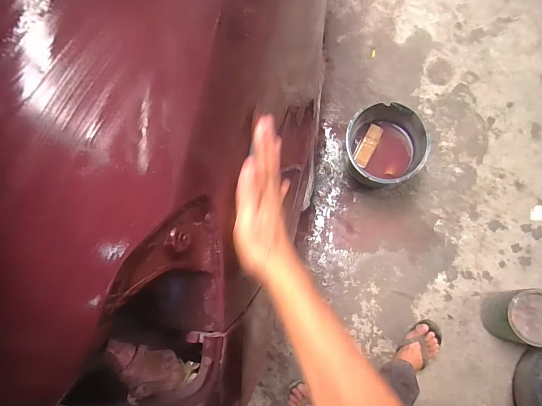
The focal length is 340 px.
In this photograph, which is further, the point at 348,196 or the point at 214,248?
the point at 348,196

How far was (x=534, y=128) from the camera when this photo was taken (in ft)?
3.668

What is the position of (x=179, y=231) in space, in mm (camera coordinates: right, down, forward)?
(-91, 29, 339)

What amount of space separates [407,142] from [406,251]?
0.377 metres

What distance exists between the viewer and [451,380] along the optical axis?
108.4 centimetres

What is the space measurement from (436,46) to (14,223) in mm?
1349

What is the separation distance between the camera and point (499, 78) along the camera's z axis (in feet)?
3.739

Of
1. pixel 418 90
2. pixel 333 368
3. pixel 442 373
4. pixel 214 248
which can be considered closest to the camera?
pixel 333 368

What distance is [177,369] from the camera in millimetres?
457

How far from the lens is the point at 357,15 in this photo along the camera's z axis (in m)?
1.277

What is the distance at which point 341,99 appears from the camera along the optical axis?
4.148 ft

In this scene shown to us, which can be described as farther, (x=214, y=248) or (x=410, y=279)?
(x=410, y=279)

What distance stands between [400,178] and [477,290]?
49.7 cm

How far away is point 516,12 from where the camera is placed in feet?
3.760

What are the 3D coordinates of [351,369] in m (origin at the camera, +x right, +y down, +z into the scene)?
(0.082, 0.169, 0.328)

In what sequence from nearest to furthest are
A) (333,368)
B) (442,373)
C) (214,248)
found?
(333,368) < (214,248) < (442,373)

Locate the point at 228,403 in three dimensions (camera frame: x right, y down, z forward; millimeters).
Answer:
(-65, 309, 499)

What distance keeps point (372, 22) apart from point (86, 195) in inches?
51.18

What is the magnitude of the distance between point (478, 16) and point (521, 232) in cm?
74.6

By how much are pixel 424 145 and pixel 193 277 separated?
0.876m

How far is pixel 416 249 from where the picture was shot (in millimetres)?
1165

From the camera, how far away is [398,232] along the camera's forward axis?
1.189 metres
